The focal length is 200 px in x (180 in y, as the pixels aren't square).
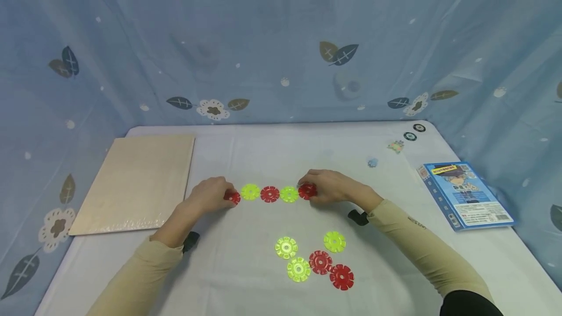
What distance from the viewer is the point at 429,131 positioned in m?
0.674

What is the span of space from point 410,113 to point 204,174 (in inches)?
25.79

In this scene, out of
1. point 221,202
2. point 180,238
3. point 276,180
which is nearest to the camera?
point 180,238

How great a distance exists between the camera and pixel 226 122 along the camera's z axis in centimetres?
64.9

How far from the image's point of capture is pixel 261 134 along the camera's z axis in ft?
2.093

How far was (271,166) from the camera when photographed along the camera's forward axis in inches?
22.38

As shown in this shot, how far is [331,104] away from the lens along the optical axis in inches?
23.20

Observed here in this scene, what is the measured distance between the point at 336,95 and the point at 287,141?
0.197 metres

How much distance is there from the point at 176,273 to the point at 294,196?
0.306 meters

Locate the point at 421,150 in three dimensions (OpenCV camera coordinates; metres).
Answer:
(0.427, -0.026, 0.618)

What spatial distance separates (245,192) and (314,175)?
18.1 cm

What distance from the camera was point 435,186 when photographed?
52.8 cm

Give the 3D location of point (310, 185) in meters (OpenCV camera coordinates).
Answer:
(0.078, 0.078, 0.528)

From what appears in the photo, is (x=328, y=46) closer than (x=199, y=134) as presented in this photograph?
Yes

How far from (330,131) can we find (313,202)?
11.31 inches

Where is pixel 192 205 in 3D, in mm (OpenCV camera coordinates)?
(-158, 95, 371)

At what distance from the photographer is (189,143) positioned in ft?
1.948

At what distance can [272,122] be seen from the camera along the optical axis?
656mm

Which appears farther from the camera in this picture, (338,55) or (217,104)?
(217,104)

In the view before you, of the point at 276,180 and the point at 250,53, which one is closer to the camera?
the point at 250,53

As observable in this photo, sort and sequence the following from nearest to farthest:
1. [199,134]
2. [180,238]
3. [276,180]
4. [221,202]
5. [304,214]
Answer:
[180,238]
[221,202]
[304,214]
[276,180]
[199,134]

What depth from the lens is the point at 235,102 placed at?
0.571 meters

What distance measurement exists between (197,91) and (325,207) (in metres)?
0.470
